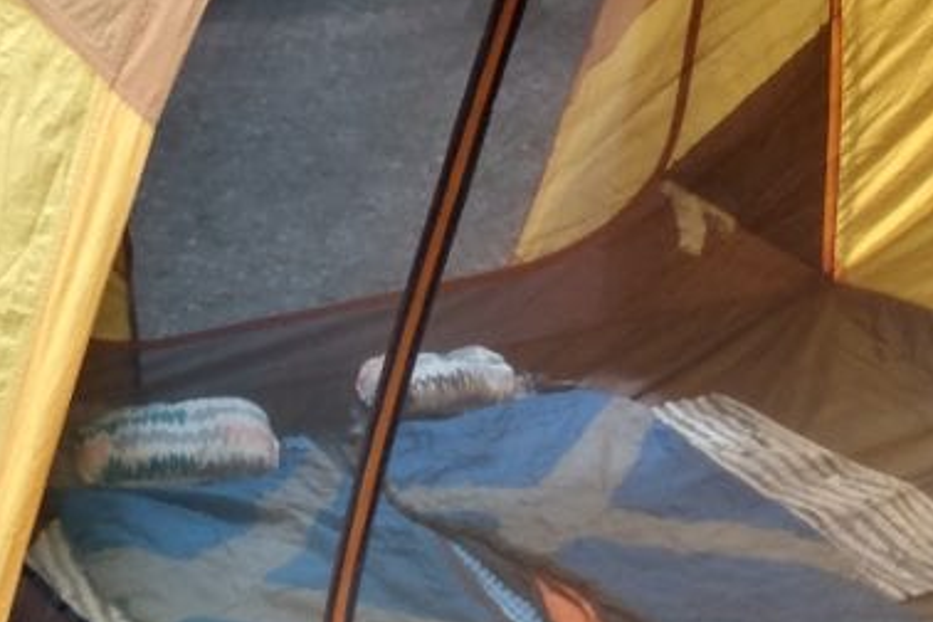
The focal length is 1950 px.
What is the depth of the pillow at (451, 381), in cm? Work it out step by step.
Opposite edges: (355, 394), (522, 374)
True size: about 24.1 cm
Size in the image = sqrt((522 - 355)^2 + (394 - 374)^2) = 168 px
Depth = focal length * true size / size in the image = 1950 * 24.1 / 168 = 279.7 cm
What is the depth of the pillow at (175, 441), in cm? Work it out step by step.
Opposite edges: (72, 455), (279, 441)
True size: about 28.4 cm
Size in the image = sqrt((279 - 72)^2 + (455 - 441)^2) = 207 px
Depth = focal length * true size / size in the image = 1950 * 28.4 / 207 = 267.5 cm
